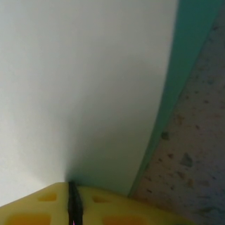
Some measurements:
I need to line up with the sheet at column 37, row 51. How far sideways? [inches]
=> 0.4 to the left
